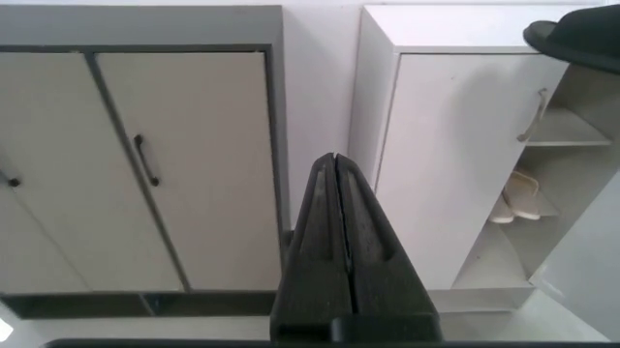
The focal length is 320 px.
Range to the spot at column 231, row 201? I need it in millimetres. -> It's about 627 millimetres away.
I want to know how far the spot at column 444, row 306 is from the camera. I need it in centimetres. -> Estimated at 95.9 centimetres.
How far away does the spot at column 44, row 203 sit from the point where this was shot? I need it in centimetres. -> The camera is 64.3 centimetres from the spot at column 44, row 203.
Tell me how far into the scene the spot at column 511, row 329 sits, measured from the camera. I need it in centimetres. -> Its depth is about 93.1 centimetres.
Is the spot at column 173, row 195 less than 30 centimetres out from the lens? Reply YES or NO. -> NO
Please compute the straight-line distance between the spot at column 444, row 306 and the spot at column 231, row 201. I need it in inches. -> That's roughly 28.8 inches.
